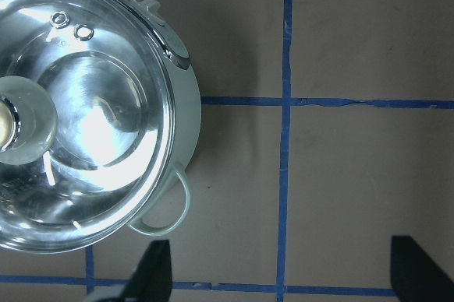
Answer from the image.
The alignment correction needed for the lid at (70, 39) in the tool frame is 0.189 m to the left and 0.110 m up.
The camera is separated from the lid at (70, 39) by 0.354 m.
